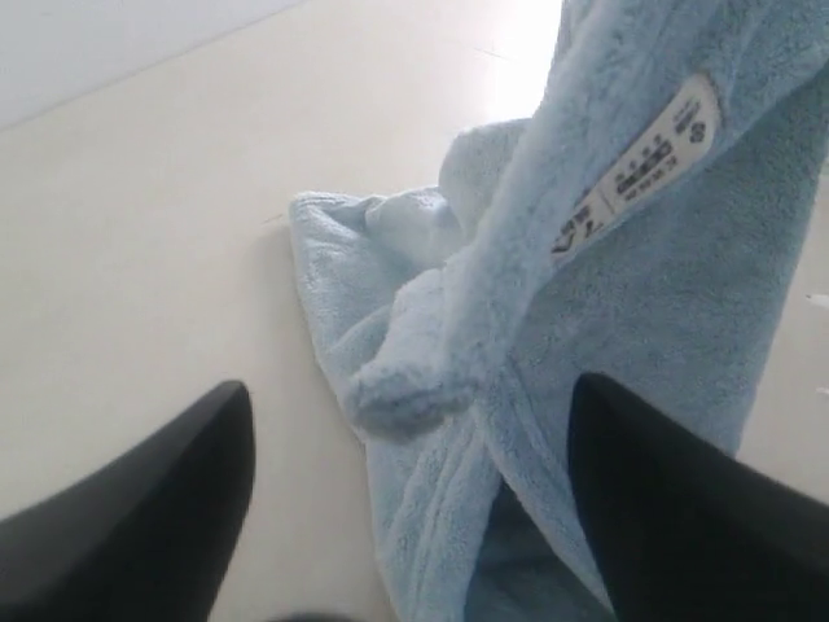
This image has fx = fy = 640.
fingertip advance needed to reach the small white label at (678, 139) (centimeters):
6.4
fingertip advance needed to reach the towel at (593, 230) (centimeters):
7.5
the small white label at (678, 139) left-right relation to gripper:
right
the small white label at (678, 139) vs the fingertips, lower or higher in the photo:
higher
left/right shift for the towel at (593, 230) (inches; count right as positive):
2.0
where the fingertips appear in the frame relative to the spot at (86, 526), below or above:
above
